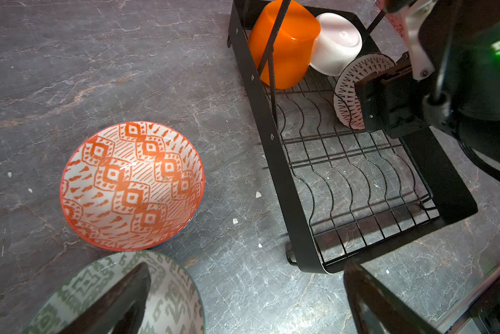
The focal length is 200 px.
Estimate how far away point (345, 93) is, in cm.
35.3
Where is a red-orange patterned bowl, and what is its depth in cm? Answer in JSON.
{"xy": [132, 185], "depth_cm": 22.0}
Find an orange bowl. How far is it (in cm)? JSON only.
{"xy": [287, 42], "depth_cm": 27.4}
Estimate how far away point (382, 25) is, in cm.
58.0
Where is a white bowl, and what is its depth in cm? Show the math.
Position in the image: (338, 45)
Opposite edges: (333, 76), (341, 16)
Apparent size = √((341 − 333)² + (76 − 16)²) = 61 px
Physical size ≈ 10.9 cm
Distance = focal length × physical size ÷ apparent size = 200 × 10.9 ÷ 61 = 35.7 cm
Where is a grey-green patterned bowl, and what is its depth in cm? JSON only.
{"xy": [167, 298], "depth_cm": 18.2}
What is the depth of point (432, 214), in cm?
34.0
